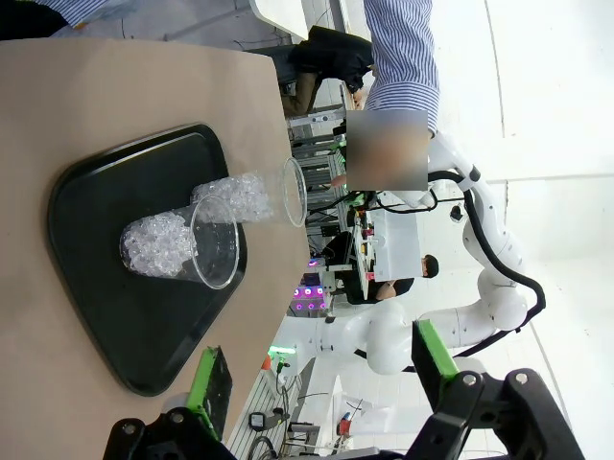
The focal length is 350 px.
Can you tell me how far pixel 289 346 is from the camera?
0.94 m

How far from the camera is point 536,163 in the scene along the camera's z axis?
3.39 metres

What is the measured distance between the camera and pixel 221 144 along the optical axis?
54.5 centimetres

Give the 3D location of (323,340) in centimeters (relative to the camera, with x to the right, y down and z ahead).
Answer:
(2.6, 25.2, 92.3)

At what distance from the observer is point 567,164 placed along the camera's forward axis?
10.699 feet

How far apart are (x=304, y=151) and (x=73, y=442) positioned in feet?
9.06

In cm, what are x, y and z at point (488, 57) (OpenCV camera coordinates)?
(187.6, -205.3, 300.4)

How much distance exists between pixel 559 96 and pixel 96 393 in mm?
4365

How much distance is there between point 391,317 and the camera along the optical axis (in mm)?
900

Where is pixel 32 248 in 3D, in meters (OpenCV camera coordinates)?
(-0.234, 0.000, 0.220)

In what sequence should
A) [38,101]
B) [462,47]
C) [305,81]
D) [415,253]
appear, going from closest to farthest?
1. [38,101]
2. [305,81]
3. [415,253]
4. [462,47]

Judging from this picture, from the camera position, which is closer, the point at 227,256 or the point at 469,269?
the point at 227,256

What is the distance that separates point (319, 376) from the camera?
3245 mm

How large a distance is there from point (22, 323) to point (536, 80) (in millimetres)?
4266

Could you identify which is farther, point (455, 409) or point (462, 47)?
point (462, 47)

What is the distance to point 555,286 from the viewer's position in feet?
11.01

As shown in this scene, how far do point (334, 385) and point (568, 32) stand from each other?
4169mm

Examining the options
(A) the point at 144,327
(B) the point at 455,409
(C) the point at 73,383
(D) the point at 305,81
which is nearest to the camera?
(B) the point at 455,409

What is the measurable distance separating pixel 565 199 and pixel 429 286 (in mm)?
2088

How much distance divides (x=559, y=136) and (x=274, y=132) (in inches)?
152.73

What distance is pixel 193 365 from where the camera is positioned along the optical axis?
44.2 cm

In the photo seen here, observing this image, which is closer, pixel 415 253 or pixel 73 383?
pixel 73 383

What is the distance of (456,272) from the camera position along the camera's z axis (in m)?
4.27
